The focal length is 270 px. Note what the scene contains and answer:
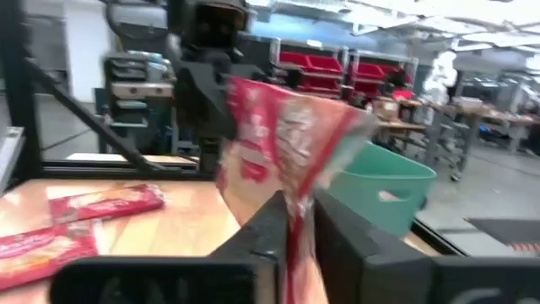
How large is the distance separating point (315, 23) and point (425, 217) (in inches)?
134.83

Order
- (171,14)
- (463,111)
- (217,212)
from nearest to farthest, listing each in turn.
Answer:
1. (171,14)
2. (217,212)
3. (463,111)

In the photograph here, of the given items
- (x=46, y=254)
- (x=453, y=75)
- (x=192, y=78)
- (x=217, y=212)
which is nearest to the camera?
(x=192, y=78)

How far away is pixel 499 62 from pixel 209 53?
5.89 metres

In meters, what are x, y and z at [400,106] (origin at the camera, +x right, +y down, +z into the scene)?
(1.782, -0.645, 3.756)

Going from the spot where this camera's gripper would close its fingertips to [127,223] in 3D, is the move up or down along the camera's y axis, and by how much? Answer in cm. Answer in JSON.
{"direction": "down", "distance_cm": 9.3}

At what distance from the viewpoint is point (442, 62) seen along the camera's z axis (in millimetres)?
3024

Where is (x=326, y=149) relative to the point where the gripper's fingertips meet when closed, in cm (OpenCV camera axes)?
(0.6, -2.0, -2.6)

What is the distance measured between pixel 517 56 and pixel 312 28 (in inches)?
134.32

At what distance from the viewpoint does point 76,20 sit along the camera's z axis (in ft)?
13.85

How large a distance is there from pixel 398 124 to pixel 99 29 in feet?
15.42

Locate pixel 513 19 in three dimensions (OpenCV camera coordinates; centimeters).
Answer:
(365.3, -203.0, 408.4)

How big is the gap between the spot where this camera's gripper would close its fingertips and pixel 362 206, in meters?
0.34

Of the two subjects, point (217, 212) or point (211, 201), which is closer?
point (217, 212)

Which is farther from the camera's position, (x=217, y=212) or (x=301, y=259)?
(x=217, y=212)

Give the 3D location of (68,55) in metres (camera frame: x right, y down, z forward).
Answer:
(-3.265, -1.577, 4.334)

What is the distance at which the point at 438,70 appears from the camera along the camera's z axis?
10.059ft

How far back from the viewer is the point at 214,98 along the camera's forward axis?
0.22 meters

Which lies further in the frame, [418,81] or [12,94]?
[418,81]

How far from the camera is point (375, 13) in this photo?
172.26 inches

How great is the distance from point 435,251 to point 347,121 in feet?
1.51

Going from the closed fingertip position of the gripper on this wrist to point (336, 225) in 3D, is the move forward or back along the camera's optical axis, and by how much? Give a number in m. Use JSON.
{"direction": "back", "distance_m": 0.035}

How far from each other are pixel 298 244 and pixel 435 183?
3.88 m

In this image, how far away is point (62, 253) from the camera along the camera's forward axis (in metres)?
0.33

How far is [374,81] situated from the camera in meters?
4.02

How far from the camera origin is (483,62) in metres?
4.51

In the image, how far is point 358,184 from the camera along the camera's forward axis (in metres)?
0.41
